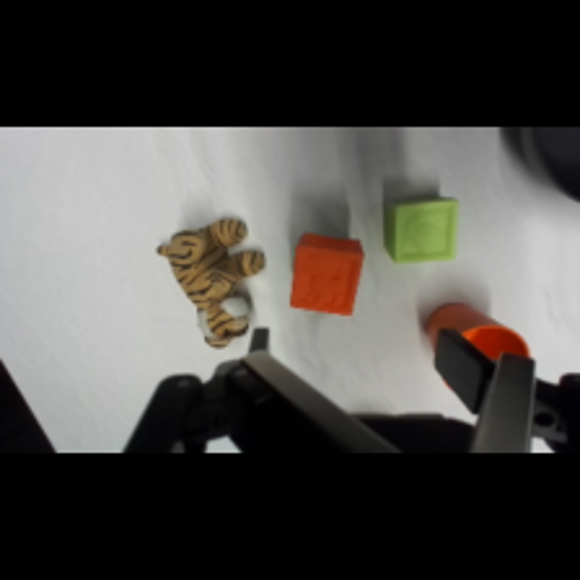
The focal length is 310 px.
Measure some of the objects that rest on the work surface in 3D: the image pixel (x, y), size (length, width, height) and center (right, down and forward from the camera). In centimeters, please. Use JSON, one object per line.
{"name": "green block", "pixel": [423, 231], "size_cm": [5.9, 5.8, 4.9], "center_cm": [12.4, -6.0, 31.0]}
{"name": "red block", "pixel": [327, 267], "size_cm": [6.9, 6.3, 6.2], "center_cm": [3.8, -2.1, 32.6]}
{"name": "tiger plush toy", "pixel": [203, 265], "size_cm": [12.2, 8.2, 7.5], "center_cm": [-6.8, -0.9, 33.5]}

